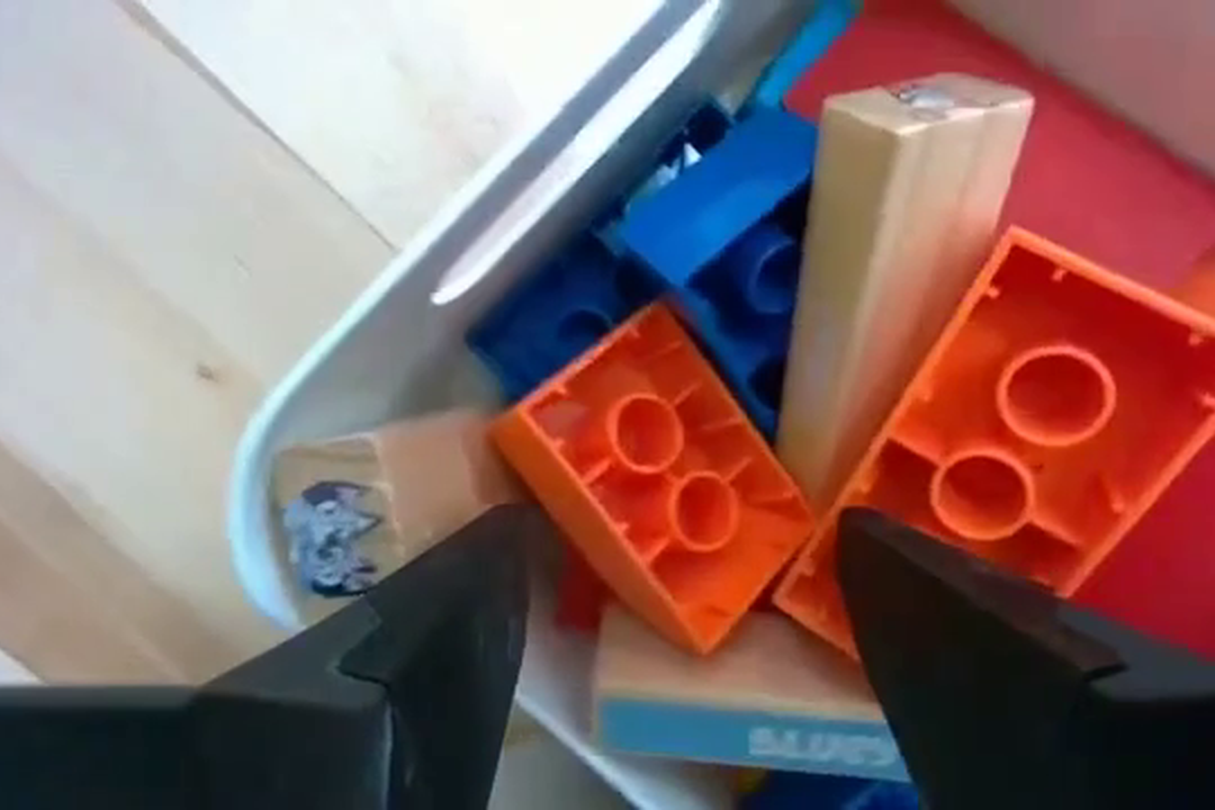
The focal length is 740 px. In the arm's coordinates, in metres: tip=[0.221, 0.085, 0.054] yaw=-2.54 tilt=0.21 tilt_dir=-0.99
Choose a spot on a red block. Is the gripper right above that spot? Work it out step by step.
Red block: at (1110, 194)
Where the gripper would land: (691, 522)
Error right in the picture ≈ 0.065 m
Error up in the picture ≈ 0.050 m
Picture right, in the arm's axes = (cos(yaw), sin(yaw)) = (cos(-2.54), sin(-2.54)) = (-0.824, -0.566)
Picture up, in the arm's axes = (-sin(yaw), cos(yaw)) = (0.566, -0.824)
Move = error right × picture right + error up × picture up = 0.065 × (-0.824, -0.566) + 0.050 × (0.566, -0.824) = (-0.025, -0.078) m
Target = tip + move = (0.221, 0.085) + (-0.025, -0.078) = (0.196, 0.007) m
Length of the move = √((-0.025)² + (-0.078)²) = 0.082 m
Lined up (within 0.02 m)? 0.082 ≥ 0.02, so no
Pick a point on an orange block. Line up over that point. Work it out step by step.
Orange block: at (635, 448)
Where the gripper would land: (691, 522)
Error right in the picture ≈ -0.008 m
Error up in the picture ≈ 0.011 m
Picture right, in the arm's axes = (cos(yaw), sin(yaw)) = (cos(-2.54), sin(-2.54)) = (-0.824, -0.566)
Picture up, in the arm's axes = (-sin(yaw), cos(yaw)) = (0.566, -0.824)
Move = error right × picture right + error up × picture up = -0.008 × (-0.824, -0.566) + 0.011 × (0.566, -0.824) = (0.013, -0.005) m
Target = tip + move = (0.221, 0.085) + (0.013, -0.005) = (0.234, 0.080) m
Length of the move = √(0.013² + (-0.005)²) = 0.014 m
Lined up already (within 0.02 m)? 0.014 < 0.02, so yes
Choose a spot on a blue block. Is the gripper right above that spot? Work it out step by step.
Blue block: at (579, 295)
Where the gripper would land: (691, 522)
Error right in the picture ≈ -0.019 m
Error up in the picture ≈ 0.035 m
Picture right, in the arm's axes = (cos(yaw), sin(yaw)) = (cos(-2.54), sin(-2.54)) = (-0.824, -0.566)
Picture up, in the arm's axes = (-sin(yaw), cos(yaw)) = (0.566, -0.824)
Move = error right × picture right + error up × picture up = -0.019 × (-0.824, -0.566) + 0.035 × (0.566, -0.824) = (0.035, -0.018) m
Target = tip + move = (0.221, 0.085) + (0.035, -0.018) = (0.256, 0.067) m
Length of the move = √(0.035² + (-0.018)²) = 0.039 m
Lined up (within 0.02 m)? 0.039 ≥ 0.02, so no
